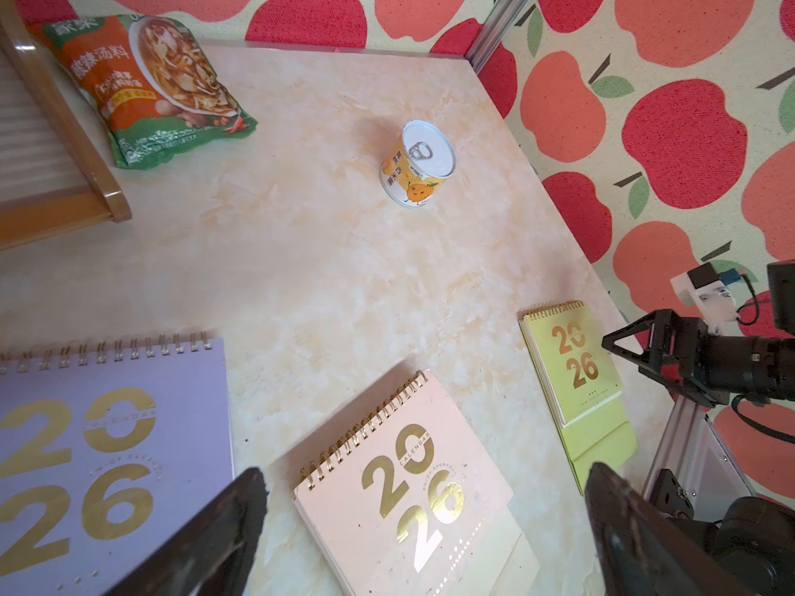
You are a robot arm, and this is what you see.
Prompt: In the wrist-mounted camera's picture, how far above or below the tool's aim does the small can appear, in millimeters?
Response: Target offset 39 mm up.

Prompt: How much more forward travel do the fingers need to be level with the small can, in millimeters?
Response: 328 mm more.

Prompt: What is the separation between the fingertips and the yellow-green calendar at [577, 373], in millimeters?
Response: Estimated at 425 mm.

Prompt: How far does the lilac calendar at [90, 437] sit from the gripper fingertips, in millimeters?
Response: My estimate: 232 mm.

Prompt: To get my fingers lined up with the small can, which way and how far do I move sideways, in millimeters?
Response: I'd say 2 mm left.

